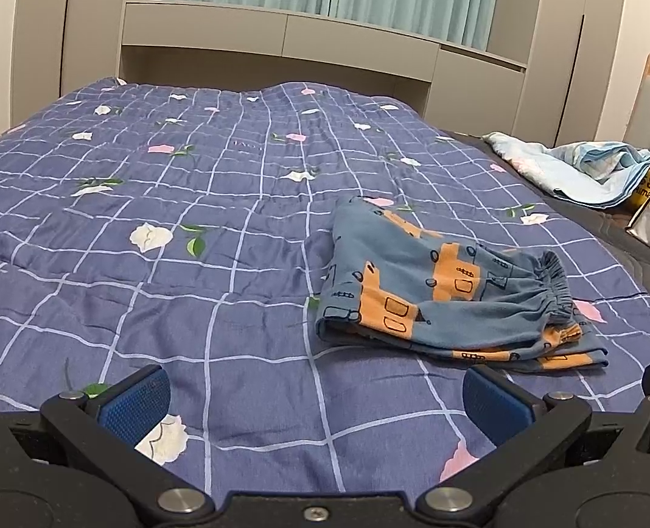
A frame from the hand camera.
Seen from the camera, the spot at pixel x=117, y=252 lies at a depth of 37 cm.
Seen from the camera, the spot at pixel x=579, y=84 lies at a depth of 196 cm.
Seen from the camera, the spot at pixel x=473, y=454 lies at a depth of 21 cm.
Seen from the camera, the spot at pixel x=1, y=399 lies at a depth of 20 cm.
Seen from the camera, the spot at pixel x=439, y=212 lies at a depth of 59 cm.
